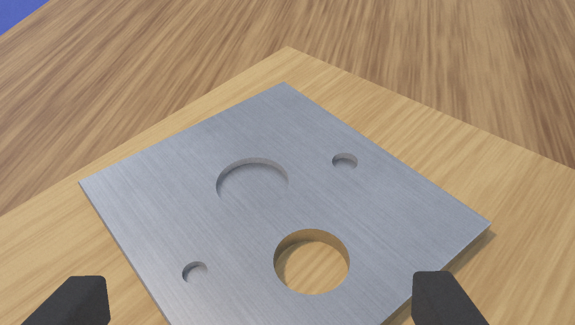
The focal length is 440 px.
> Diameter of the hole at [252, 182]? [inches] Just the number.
1.3
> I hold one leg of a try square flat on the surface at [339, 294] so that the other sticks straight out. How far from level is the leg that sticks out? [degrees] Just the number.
90
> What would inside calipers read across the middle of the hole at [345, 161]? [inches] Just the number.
0.5
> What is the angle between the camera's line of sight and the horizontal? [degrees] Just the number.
45
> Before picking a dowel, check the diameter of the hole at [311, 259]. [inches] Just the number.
1.1
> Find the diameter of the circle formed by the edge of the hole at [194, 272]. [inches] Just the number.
0.4
